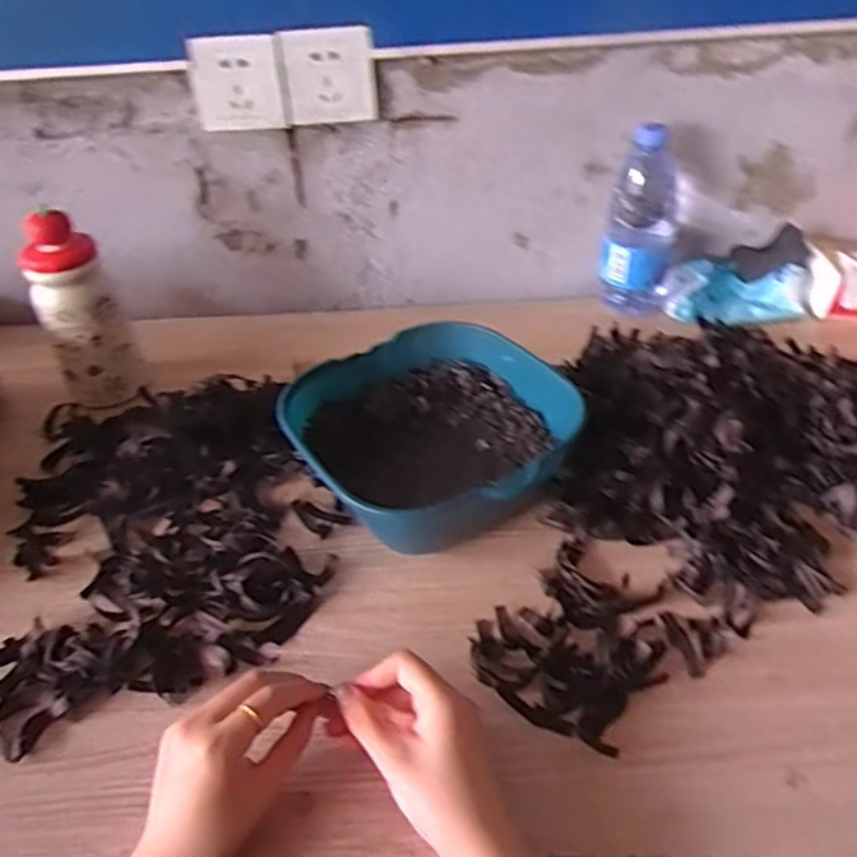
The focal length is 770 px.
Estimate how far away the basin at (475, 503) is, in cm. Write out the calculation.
Edge pixels: (343, 507), (546, 362)
Physical size ≈ 20.4 cm
Apparent size = √((546 - 343)² + (507 - 362)²) = 249 px
Distance from the camera = focal length · physical size / apparent size = 770 · 20.4 / 249 = 63.1 cm
